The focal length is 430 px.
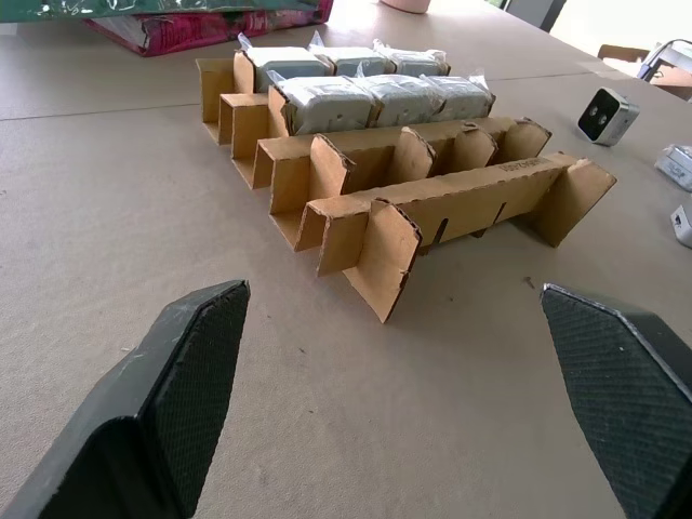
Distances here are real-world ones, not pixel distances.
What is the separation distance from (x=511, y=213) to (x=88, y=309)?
0.215 meters

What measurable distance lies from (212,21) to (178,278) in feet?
0.836

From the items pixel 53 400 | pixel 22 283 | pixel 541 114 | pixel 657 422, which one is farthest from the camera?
pixel 541 114

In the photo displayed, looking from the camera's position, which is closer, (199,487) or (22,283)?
(199,487)

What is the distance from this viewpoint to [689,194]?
36.7 centimetres

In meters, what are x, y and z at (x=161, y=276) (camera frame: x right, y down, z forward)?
(-0.074, 0.006, 0.169)

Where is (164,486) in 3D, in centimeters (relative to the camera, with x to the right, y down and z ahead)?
(-2.7, 3.4, 6.3)

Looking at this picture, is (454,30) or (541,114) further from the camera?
(454,30)

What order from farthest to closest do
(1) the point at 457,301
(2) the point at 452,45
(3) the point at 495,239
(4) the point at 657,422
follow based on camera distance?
1. (2) the point at 452,45
2. (3) the point at 495,239
3. (1) the point at 457,301
4. (4) the point at 657,422

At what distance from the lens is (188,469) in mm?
68

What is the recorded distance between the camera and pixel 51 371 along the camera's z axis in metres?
0.132

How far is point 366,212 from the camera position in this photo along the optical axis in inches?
6.69

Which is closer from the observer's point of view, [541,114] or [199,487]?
[199,487]

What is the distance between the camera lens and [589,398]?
0.270ft

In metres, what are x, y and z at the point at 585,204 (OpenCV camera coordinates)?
(0.133, -0.031, 0.235)

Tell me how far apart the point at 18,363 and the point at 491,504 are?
155 millimetres

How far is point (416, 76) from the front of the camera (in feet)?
0.939

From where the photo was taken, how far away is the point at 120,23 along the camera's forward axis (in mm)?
294

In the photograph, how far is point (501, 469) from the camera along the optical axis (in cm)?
14.3

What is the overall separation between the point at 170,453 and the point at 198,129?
0.748 feet

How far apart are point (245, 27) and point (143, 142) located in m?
0.191

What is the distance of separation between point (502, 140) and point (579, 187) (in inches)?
2.25

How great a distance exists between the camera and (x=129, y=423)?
0.188 ft
